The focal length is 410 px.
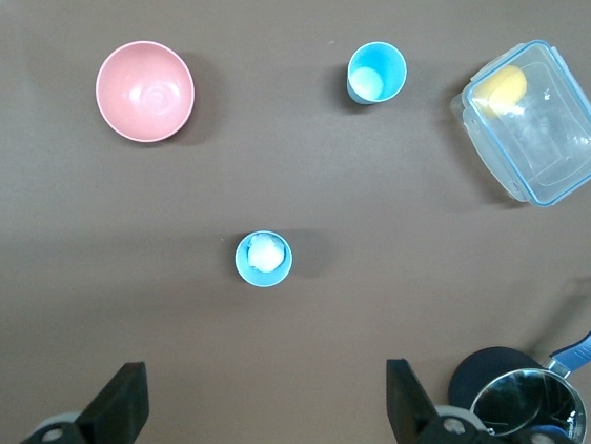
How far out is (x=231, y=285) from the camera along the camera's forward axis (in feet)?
2.09

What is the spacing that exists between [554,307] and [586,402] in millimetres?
168

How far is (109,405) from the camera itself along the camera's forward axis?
0.392 feet

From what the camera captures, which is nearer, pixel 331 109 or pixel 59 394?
pixel 331 109

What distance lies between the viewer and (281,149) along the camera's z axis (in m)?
0.61

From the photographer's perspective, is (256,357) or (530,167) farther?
(256,357)

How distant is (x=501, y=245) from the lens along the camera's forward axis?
0.63 m

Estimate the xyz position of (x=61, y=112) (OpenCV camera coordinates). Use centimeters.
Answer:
(-35.2, -16.5, 60.4)

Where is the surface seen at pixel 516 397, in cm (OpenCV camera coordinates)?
(33.5, 26.5, 61.3)

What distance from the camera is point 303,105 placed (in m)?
0.61

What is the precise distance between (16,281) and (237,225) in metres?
0.36

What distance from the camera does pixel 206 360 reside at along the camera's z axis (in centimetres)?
65.0

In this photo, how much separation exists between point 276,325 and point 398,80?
1.328 ft

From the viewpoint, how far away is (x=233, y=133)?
2.001 feet

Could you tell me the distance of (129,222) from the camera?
62.4cm

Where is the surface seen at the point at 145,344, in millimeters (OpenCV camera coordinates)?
(-238, 195, 646)

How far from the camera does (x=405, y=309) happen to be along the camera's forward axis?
0.64 metres

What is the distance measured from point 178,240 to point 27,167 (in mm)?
253

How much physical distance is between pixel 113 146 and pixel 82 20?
0.617 ft

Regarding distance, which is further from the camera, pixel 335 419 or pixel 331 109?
pixel 335 419

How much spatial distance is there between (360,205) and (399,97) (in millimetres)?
172
